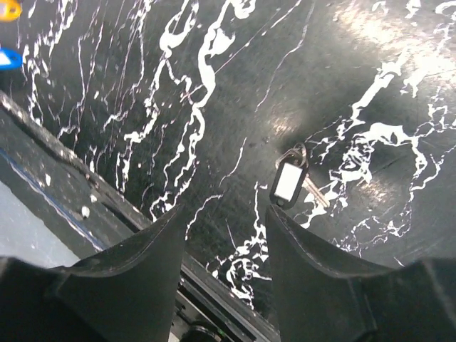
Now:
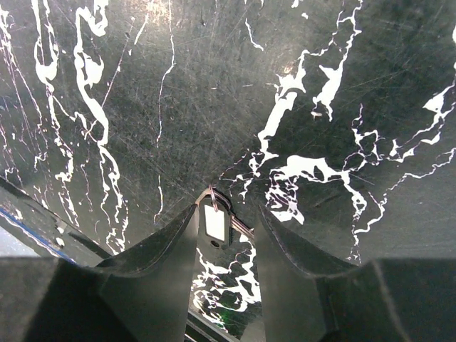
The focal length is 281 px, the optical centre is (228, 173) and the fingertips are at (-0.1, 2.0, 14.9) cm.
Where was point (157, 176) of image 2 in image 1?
[243, 138]
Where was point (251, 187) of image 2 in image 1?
[333, 149]
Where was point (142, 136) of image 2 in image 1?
[245, 101]
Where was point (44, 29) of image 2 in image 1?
[189, 7]
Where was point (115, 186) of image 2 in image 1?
[192, 147]
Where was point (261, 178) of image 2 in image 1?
[344, 141]
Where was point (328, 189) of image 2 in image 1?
[399, 152]
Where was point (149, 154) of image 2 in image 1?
[244, 117]
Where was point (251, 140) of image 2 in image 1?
[345, 109]
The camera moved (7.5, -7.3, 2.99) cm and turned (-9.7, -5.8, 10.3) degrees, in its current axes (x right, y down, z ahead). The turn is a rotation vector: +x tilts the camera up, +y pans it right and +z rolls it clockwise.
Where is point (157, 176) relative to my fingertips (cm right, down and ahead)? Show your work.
Match in image 1: (243, 138)
Lens distortion: small
With the camera's turn undone = (243, 138) rotated by (9.7, 5.8, -10.3) degrees = (262, 83)
Shift in x = 262 - 157 = 105 px
Pixels from centre = 262 - 228 = 34 px
Depth = (focal length * move right - pixels from centre * move ahead) / shift = (281 * 7.5 - 34 * 2.99) / 105 = (2107.5 - 101.66) / 105 = 2005.84 / 105 = 19.1 cm
Right of the camera = (x - centre x) * depth / focal length = (157 - 228) * 19.1 / 281 = -4.8 cm
Down from the camera = (y - centre y) * depth / focal length = (176 - 173) * 19.1 / 281 = 0.2 cm
Offset = (right, down, depth) - fingertips = (-4.8, 0.2, 19.1) - (-0.1, 2.0, 14.9) = (-4.7, -1.8, 4.2) cm
Would closing now pinch that exact spot? no
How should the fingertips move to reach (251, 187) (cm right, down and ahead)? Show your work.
Match in image 1: (333, 149)
Lens distortion: small
With the camera's turn undone = (333, 149) rotated by (9.7, 5.8, -10.3) degrees = (360, 75)
Shift in y = 75 - 187 = -112 px
Pixels from centre = 75 - 173 = -98 px
Depth = (focal length * move down - pixels from centre * move ahead) / shift = (281 * (-7.3) - (-98) * 2.99) / (-112) = (-2051.3 - (-293.02)) / (-112) = -1758.28 / (-112) = 15.7 cm
Right of the camera = (x - centre x) * depth / focal length = (251 - 228) * 15.7 / 281 = 1.3 cm
Down from the camera = (y - centre y) * depth / focal length = (187 - 173) * 15.7 / 281 = 0.8 cm
Offset = (right, down, depth) - fingertips = (1.3, 0.8, 15.7) - (-0.1, 2.0, 14.9) = (1.4, -1.2, 0.8) cm
Would closing now pinch that exact spot? maybe
